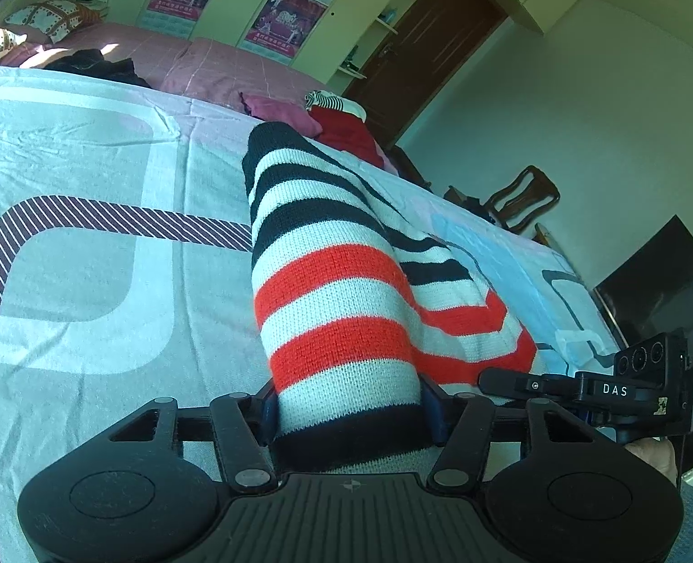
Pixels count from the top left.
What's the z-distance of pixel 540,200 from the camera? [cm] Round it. ~208 cm
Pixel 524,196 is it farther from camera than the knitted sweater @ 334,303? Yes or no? yes
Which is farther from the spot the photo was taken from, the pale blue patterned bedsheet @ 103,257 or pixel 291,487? the pale blue patterned bedsheet @ 103,257
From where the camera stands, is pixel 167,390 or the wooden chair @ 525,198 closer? pixel 167,390
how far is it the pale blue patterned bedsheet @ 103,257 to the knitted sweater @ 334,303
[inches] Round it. ~5 in
